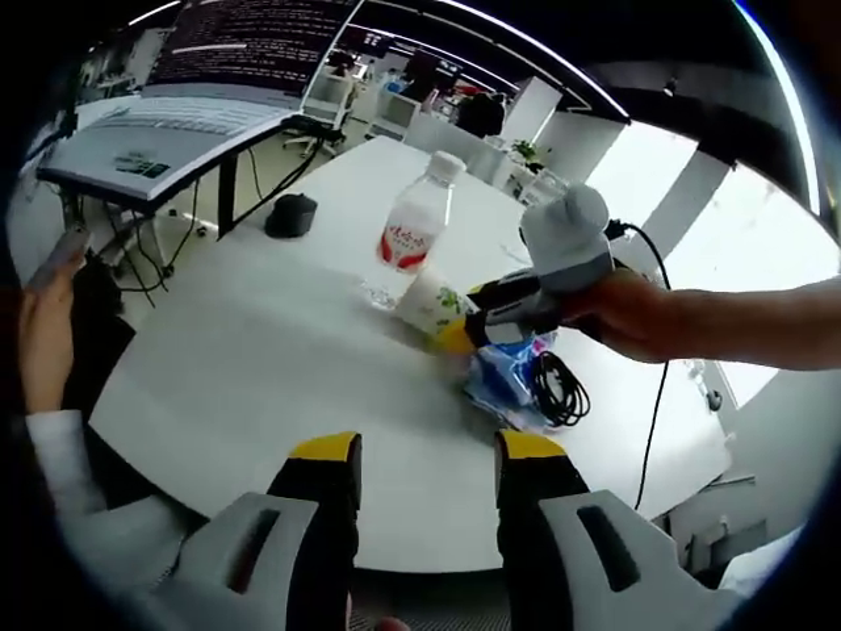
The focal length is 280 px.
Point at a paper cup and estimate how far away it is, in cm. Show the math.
Pixel: (430, 305)
Endpoints: (409, 286), (450, 323)
Size in the image = sqrt((450 - 409)**2 + (323 - 286)**2) = 55 px
True size ~ 5.5 cm
Distance from the camera = focal length * true size / size in the image = 280 * 5.5 / 55 = 28.0 cm
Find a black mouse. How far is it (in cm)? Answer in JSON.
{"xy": [291, 220], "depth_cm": 29.9}
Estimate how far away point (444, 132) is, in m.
1.003
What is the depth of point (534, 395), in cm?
30.0
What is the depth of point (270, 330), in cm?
22.4
